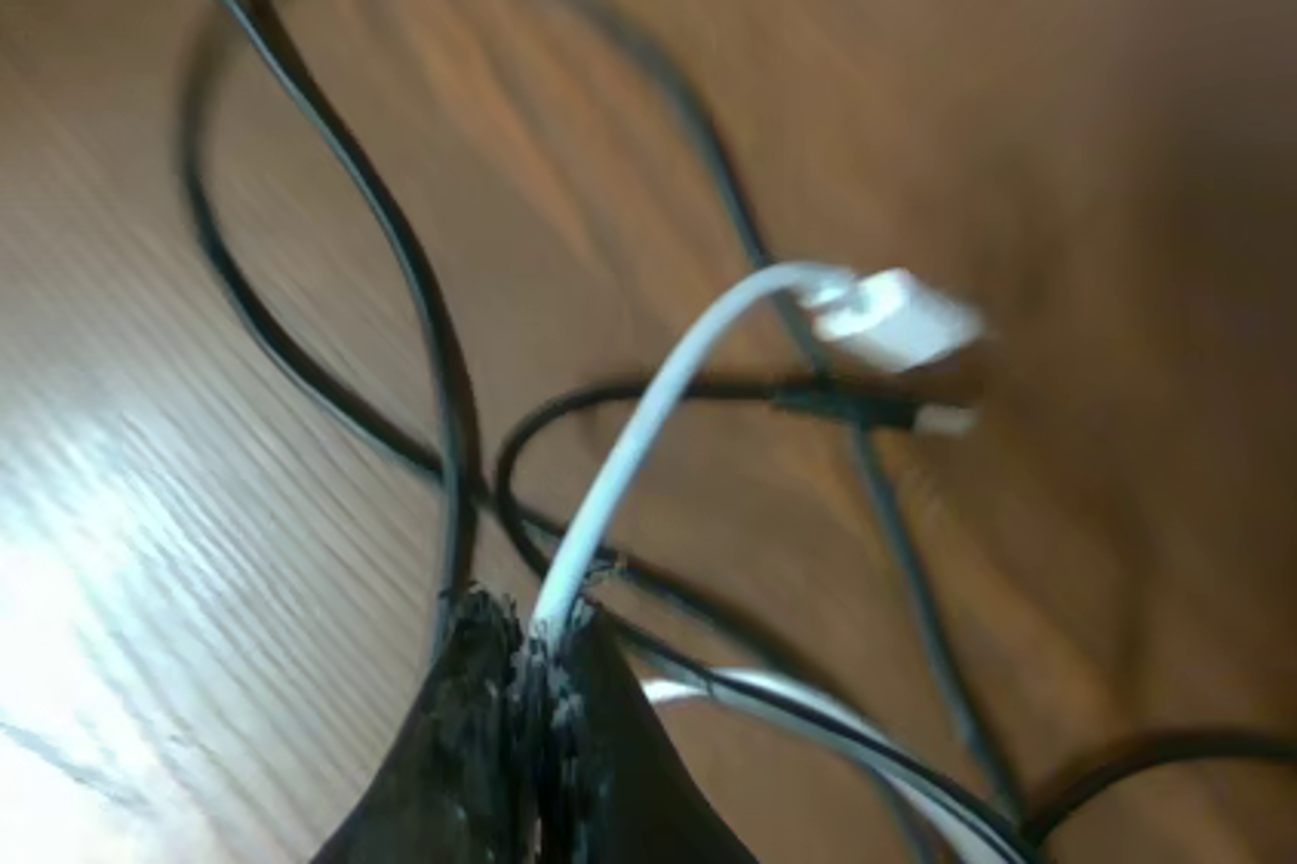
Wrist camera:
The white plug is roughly 0.034 meters across.
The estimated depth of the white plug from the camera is 0.254 meters.
